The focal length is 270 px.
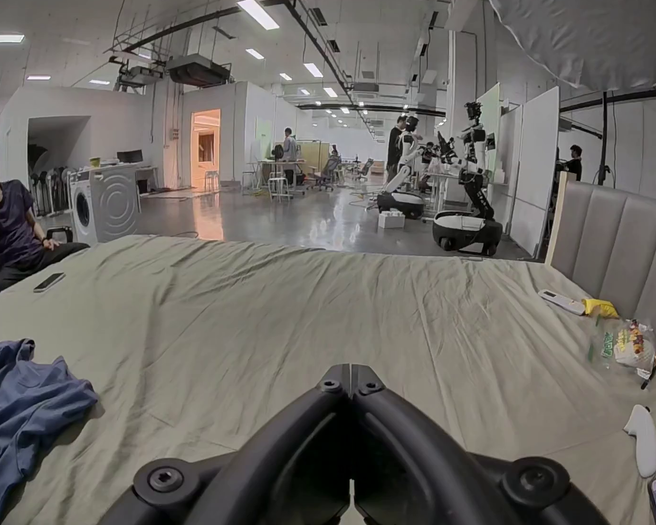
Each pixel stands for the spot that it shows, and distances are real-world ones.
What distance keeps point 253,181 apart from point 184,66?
361.5 cm

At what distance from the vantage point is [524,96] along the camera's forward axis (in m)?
4.499

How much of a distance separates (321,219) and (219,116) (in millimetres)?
5054

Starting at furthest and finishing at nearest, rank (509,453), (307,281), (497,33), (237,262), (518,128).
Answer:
(497,33), (518,128), (237,262), (307,281), (509,453)

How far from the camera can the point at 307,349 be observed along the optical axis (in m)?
0.466

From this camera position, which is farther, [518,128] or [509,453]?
[518,128]

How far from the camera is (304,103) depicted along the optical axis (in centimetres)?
670.2

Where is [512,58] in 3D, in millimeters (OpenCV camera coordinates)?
(4324, -4921, 4166)

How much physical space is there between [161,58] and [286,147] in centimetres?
458.3

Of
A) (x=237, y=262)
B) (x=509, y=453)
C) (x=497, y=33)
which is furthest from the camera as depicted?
(x=497, y=33)

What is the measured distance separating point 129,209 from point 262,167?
4.771 metres

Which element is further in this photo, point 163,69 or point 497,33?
point 163,69

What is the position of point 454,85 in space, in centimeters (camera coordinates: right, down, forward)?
(264.3, -378.7, 450.5)

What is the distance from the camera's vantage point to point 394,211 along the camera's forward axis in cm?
348.2

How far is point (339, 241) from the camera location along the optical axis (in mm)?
2948

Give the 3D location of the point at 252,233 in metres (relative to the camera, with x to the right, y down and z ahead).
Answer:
(-0.932, -0.352, 3.252)

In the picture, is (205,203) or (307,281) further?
(205,203)

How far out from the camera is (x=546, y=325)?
0.482 m

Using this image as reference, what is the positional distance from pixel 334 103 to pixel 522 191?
226.41 inches

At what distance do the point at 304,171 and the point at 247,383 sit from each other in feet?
21.956

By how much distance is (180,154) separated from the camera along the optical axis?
6.659 meters

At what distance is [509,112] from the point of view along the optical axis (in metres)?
2.784

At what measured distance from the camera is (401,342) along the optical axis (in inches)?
19.04
